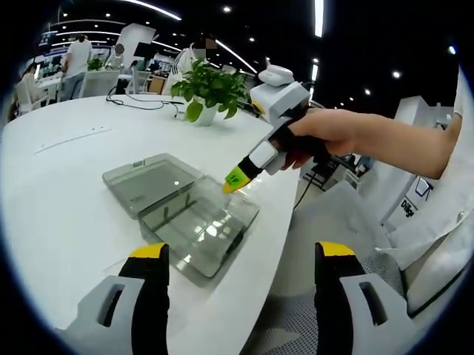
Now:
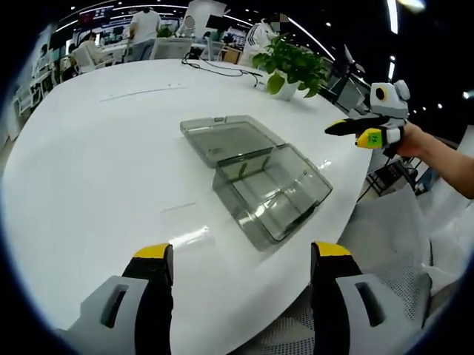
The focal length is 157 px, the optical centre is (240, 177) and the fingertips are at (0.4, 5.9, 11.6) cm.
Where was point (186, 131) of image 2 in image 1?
[108, 182]
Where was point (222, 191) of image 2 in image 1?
[150, 239]
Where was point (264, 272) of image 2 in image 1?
[211, 306]
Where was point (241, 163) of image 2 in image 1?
[163, 207]
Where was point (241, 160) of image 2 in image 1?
[162, 205]
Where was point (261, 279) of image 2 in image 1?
[211, 313]
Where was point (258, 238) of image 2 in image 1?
[197, 277]
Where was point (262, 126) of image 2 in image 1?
[180, 161]
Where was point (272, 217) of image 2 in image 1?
[205, 252]
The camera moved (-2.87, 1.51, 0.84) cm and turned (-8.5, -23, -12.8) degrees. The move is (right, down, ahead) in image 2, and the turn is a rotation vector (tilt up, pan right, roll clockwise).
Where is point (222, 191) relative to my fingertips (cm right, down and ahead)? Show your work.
In image 1: (150, 239)
Lens distortion: too large to triangulate
Depth by eye ≈ 18.9 cm
Right of the camera = (x - centre x) · depth / focal length = (222 - 240) · 18.9 / 157 = -2.2 cm
Down from the camera = (y - centre y) · depth / focal length = (191 - 177) · 18.9 / 157 = 1.7 cm
From the fingertips = (right, down, depth) - fingertips = (-2.2, 1.7, 18.9) - (0.4, 5.9, 11.6) = (-2.6, -4.2, 7.3) cm
Between the fingers? no
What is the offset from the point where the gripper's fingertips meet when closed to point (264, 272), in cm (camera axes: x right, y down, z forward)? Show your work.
In image 1: (211, 306)
Lens distortion: too large to triangulate
Depth by eye ≈ 15.8 cm
Right of the camera ≈ 2.8 cm
Down from the camera ≈ 11.3 cm
From the fingertips = (right, down, depth) - fingertips = (2.8, 11.3, 15.8) - (0.4, 5.9, 11.6) = (2.4, 5.4, 4.2) cm
Between the fingers? no
